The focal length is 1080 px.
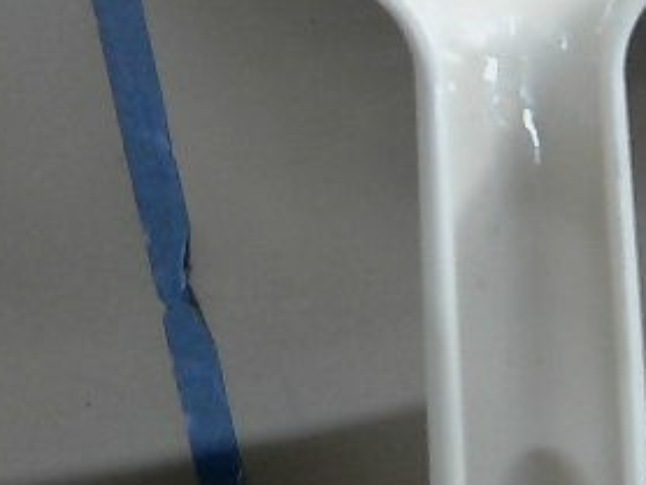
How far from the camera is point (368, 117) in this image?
9.18 inches

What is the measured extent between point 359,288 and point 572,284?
89mm

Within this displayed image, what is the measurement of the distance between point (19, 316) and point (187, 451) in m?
0.047

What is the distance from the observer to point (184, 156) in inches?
9.42

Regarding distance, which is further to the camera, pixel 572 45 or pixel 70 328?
pixel 70 328

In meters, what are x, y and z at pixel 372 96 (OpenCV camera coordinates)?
(0.011, -0.032, 0.233)

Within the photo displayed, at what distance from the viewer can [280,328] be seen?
0.789ft

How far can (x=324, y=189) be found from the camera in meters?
0.236

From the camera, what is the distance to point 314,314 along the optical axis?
0.239 metres

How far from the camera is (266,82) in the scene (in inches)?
9.26

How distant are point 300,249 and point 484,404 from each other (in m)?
0.091

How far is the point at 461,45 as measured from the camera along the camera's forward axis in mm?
159

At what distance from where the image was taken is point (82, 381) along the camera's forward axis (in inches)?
9.73

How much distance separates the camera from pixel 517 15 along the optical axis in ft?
0.520

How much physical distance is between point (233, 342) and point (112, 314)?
0.027 m

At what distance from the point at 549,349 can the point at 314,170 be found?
3.71 inches

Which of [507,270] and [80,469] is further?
[80,469]

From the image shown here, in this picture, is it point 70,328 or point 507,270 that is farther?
point 70,328

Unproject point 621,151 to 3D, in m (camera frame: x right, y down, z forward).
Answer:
(0.043, -0.013, 0.150)

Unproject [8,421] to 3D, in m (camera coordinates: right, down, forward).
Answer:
(-0.069, 0.040, 0.250)

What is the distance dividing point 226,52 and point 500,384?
11.2cm
